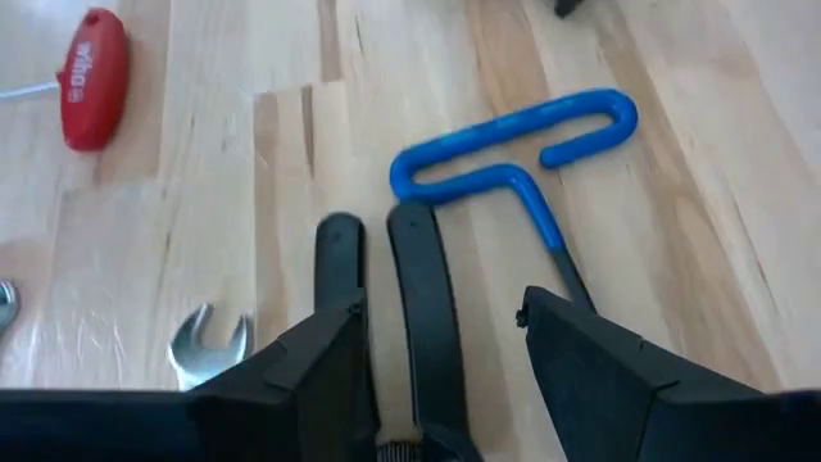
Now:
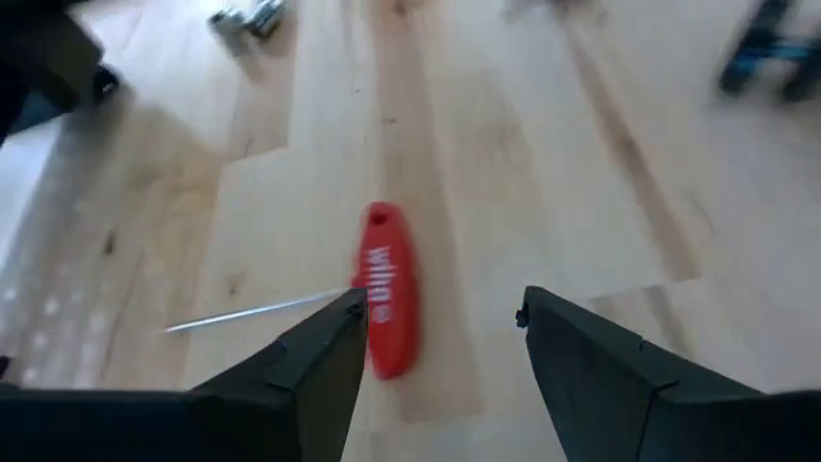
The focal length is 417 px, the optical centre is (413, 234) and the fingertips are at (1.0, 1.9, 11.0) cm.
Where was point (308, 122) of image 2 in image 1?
out of view
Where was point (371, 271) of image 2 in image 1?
[76, 62]
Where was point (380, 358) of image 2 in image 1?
[73, 130]
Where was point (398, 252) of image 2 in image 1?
[99, 47]
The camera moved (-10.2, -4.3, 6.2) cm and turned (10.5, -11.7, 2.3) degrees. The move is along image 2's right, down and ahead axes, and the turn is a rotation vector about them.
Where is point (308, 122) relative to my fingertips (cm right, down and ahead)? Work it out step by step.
In image 1: out of view, so can't triangulate
Depth by eye ≈ 25.2 cm
Right of the camera = (x - centre x) * depth / focal length = (308 - 413) * 25.2 / 417 = -6.3 cm
Down from the camera = (y - centre y) * depth / focal length = (122 - 234) * 25.2 / 417 = -6.8 cm
Offset = (right, down, depth) - fingertips = (-6.3, -6.8, 25.2) - (1.0, 1.9, 11.0) = (-7.3, -8.7, 14.2) cm
Is that point where the fingertips would close? no
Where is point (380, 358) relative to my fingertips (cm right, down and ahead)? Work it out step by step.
In image 1: (73, 130)
Lens distortion: small
Corrected for the turn = (73, 130) rotated by (-10.5, 11.7, -2.3) degrees = (200, 227)
Disparity in x = 200 - 380 = -180 px
Pixels from centre = 200 - 413 = -213 px
Depth = (focal length * move right - pixels from centre * move ahead) / disparity = (417 * (-10.2) - (-213) * 6.2) / (-180) = (-4253.4 - (-1320.6)) / (-180) = -2932.8 / (-180) = 16.3 cm
Right of the camera = (x - centre x) * depth / focal length = (380 - 413) * 16.3 / 417 = -1.3 cm
Down from the camera = (y - centre y) * depth / focal length = (358 - 234) * 16.3 / 417 = 4.8 cm
Offset = (right, down, depth) - fingertips = (-1.3, 4.8, 16.3) - (1.0, 1.9, 11.0) = (-2.3, 2.9, 5.3) cm
Is that point where the fingertips would close? no
